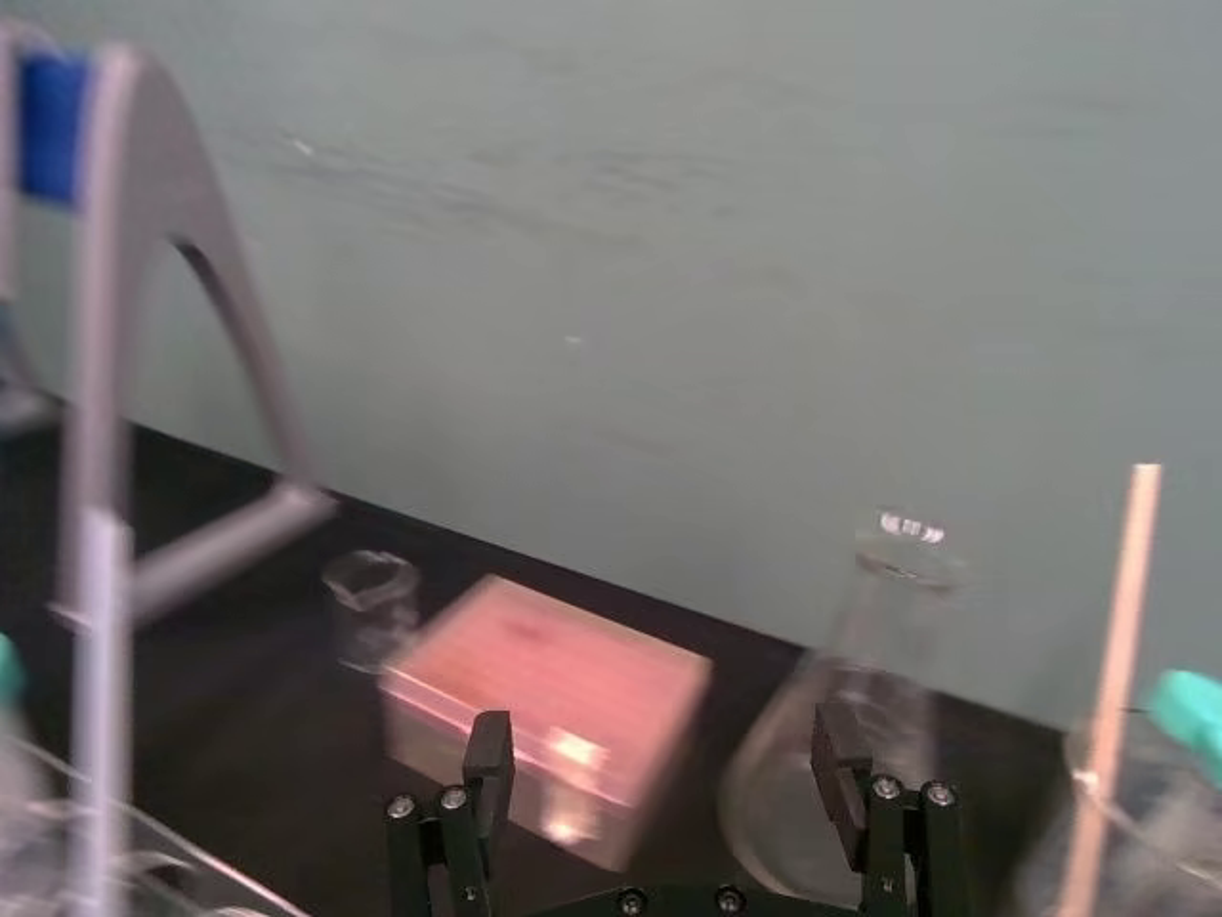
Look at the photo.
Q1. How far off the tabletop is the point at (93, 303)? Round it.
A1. Approximately 17 centimeters.

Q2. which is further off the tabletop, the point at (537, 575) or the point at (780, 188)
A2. The point at (780, 188).

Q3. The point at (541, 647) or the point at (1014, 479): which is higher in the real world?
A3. The point at (541, 647).

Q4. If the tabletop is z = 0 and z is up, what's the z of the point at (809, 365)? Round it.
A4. Approximately 8 centimeters.

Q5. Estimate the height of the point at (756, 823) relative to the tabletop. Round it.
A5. Approximately 2 centimeters.

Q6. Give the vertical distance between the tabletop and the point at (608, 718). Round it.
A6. Approximately 5 centimeters.

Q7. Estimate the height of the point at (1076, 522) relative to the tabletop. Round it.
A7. Approximately 0 centimeters.

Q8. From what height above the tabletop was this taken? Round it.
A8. Approximately 28 centimeters.

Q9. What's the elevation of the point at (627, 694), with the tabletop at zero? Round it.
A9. Approximately 5 centimeters.

